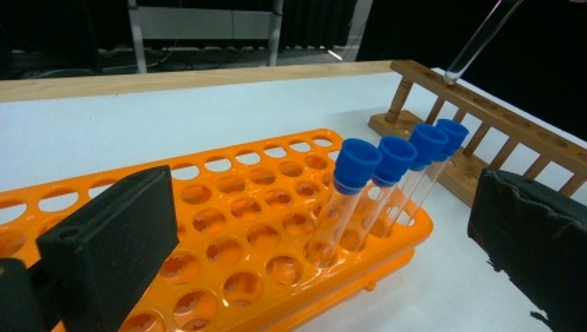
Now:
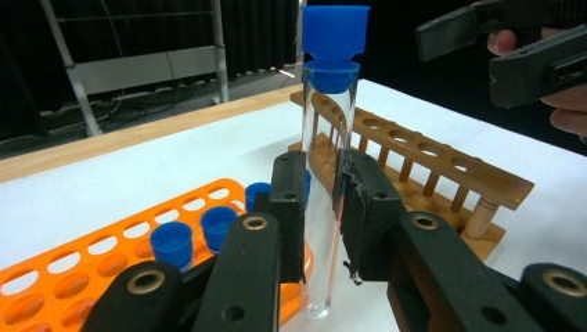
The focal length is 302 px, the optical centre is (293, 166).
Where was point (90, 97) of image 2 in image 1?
[145, 42]
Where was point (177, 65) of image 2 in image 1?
[232, 26]
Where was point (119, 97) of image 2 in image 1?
[170, 48]
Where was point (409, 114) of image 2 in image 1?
hidden
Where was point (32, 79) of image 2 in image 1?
[93, 15]
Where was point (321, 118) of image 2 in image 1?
moved
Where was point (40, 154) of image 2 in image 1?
[125, 77]
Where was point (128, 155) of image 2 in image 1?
[211, 93]
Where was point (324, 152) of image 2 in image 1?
moved
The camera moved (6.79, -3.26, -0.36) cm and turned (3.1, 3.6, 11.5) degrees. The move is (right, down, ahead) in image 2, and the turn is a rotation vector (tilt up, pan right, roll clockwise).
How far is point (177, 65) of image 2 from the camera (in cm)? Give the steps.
Match in image 1: (232, 26)
Lens distortion: small
Corrected for the turn = (232, 26) rotated by (-3.1, -3.6, -11.5) degrees = (189, 60)
Shift in x = 189 - 177 = 12 px
Pixels from centre = 189 - 293 = -104 px
Depth = (focal length * move right - pixels from centre * move ahead) / shift = (302 * 6.79 - (-104) * (-0.36)) / 12 = (2050.58 - 37.44) / 12 = 2013.14 / 12 = 167.8 cm
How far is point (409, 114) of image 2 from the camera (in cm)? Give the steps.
Match in image 1: hidden, so can't triangulate
Estimated depth ~ 51.7 cm
